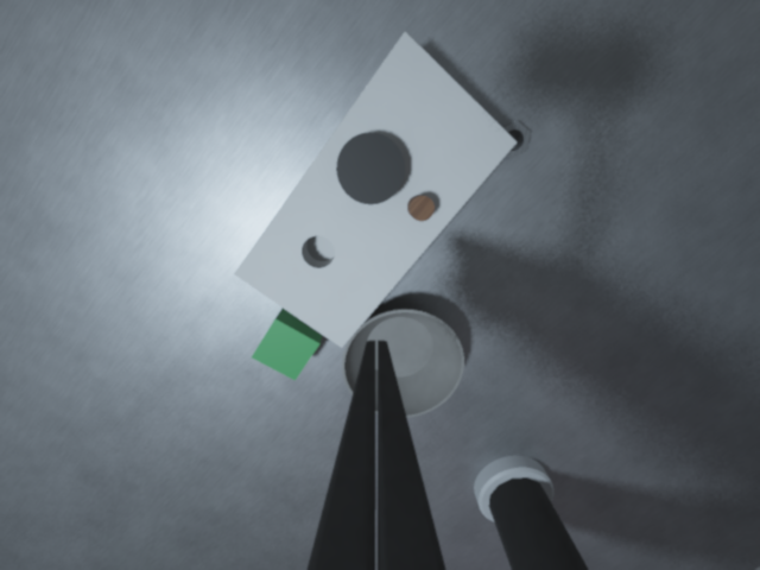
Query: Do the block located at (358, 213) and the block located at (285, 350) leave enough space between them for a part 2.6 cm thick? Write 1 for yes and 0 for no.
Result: 0
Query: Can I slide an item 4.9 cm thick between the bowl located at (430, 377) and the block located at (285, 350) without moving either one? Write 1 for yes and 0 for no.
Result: 0
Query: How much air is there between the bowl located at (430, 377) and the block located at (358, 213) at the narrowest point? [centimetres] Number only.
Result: 0.5
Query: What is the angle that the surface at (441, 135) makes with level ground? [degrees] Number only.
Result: 0
